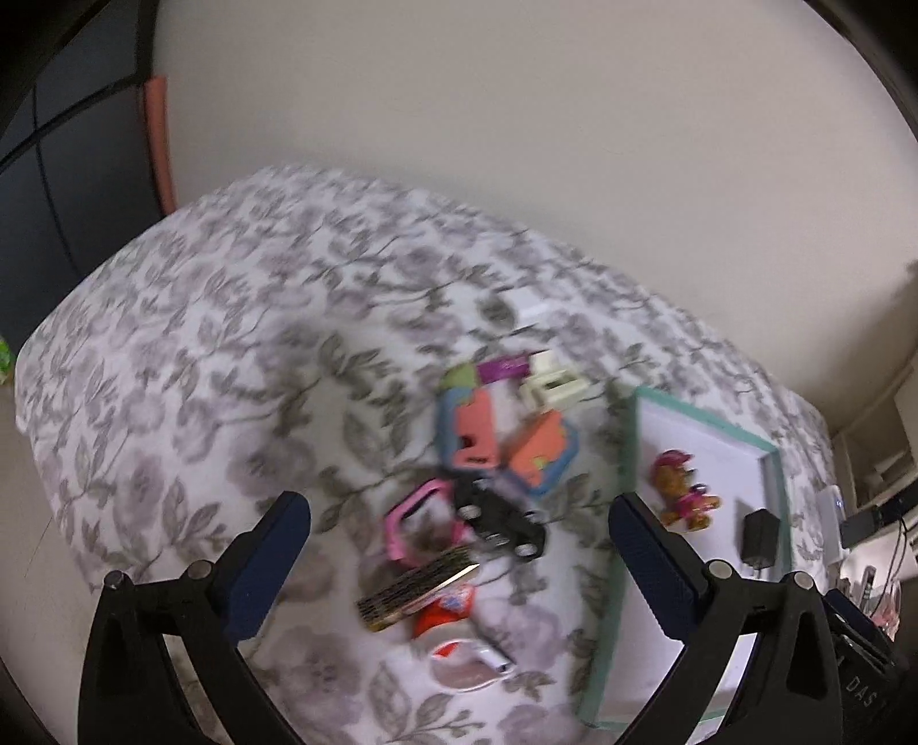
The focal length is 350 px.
Which way should someone move the bed cover near (x=272, y=340) so it appears centred left-to-right in the photo, with the camera unchanged? -> Right.
Does the small white charger block near (x=552, y=386) measure under 9 centimeters across? -> Yep.
With respect to the small white charger block near (x=552, y=386), what is the relative position of the bed cover near (x=272, y=340) along the camera's left/right, up/down and forward/back axes? -> 25.6 centimeters to the left; 4.5 centimeters up; 1.2 centimeters forward.
